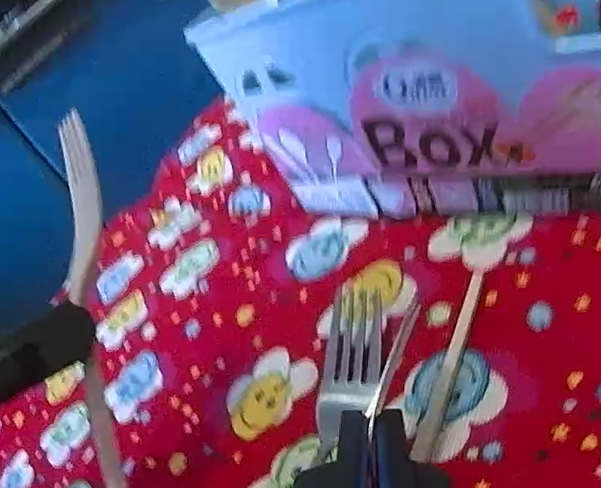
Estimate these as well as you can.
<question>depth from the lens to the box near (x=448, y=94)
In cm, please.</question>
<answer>16.6</answer>
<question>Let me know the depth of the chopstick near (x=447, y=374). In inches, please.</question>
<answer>6.1</answer>
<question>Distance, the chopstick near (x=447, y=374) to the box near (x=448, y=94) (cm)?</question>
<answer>9.5</answer>
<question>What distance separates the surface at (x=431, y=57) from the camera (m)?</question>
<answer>0.157</answer>
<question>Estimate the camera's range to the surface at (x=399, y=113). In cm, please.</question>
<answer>18.2</answer>
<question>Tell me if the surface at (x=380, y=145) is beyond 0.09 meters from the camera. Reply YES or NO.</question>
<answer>YES</answer>
